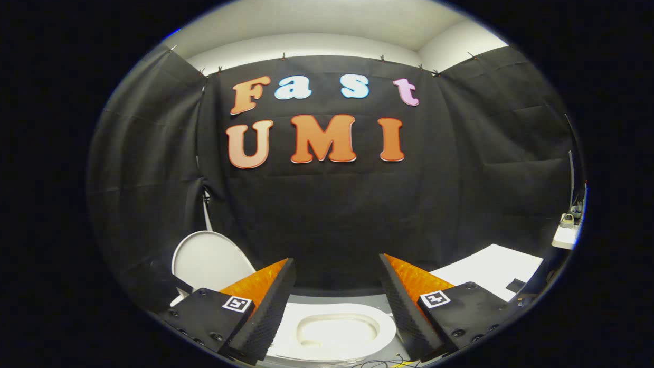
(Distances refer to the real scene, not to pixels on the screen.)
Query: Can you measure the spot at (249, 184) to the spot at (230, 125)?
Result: About 53.2cm apart.
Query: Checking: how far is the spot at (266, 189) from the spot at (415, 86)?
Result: roughly 160.3cm
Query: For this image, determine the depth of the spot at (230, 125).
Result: Looks like 107.4cm.
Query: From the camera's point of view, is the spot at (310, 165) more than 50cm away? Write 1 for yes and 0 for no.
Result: 1
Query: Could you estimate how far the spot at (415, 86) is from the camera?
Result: About 118.0cm.
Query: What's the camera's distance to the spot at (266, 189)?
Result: It's roughly 111.5cm from the lens.
